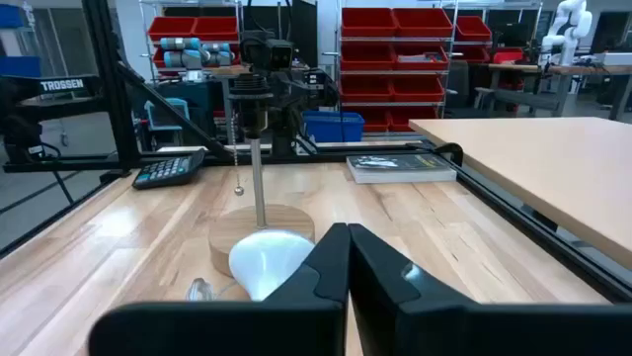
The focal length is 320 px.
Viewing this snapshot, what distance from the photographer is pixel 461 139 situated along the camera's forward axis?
0.905 m

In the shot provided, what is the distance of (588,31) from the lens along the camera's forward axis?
2641 millimetres

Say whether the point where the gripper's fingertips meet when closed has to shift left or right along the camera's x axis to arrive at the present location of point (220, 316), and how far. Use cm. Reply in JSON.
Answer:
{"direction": "left", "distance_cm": 2.1}

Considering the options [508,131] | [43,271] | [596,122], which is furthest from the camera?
[596,122]

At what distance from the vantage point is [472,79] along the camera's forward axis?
12.835 feet

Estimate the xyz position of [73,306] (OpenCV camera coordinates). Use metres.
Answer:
(-0.260, 0.135, 0.337)

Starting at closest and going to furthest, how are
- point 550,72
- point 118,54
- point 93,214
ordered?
point 93,214 < point 118,54 < point 550,72

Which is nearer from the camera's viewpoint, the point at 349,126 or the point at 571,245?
the point at 571,245

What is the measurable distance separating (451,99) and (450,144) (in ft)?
11.108

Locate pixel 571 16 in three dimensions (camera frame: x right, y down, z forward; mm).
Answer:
(2116, -1363, 2643)

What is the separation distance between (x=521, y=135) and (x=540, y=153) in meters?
0.196

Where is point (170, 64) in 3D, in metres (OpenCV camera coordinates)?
(-1.115, -0.866, 2.397)

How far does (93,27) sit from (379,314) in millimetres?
800

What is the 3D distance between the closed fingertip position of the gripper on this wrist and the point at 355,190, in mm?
507

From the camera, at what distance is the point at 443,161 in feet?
2.325

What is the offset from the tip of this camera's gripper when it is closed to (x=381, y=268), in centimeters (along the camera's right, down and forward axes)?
(0.4, 0.2, -3.7)

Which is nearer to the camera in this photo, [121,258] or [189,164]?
[121,258]

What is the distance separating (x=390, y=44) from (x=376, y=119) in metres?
0.776

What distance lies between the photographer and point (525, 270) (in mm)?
380

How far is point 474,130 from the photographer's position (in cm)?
101.0

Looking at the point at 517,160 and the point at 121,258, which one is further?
the point at 517,160

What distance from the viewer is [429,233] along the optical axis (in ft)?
1.524

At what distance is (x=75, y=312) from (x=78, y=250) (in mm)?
135

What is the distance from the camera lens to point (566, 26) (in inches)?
107.55

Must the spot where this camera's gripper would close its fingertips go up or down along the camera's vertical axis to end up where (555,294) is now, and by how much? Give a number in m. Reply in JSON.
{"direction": "down", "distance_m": 0.103}

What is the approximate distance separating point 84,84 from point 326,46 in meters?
3.102

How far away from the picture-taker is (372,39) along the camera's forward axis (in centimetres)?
318.8
